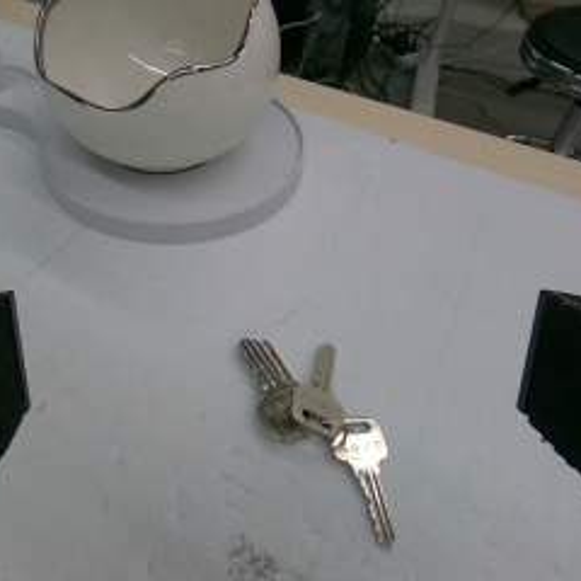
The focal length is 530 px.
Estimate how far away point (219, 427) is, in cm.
22.6
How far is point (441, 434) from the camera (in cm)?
22.7
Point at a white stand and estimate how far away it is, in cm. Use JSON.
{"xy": [199, 204], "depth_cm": 29.5}
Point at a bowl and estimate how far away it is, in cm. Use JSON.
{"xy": [153, 114], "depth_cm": 25.2}
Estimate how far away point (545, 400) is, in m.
0.088
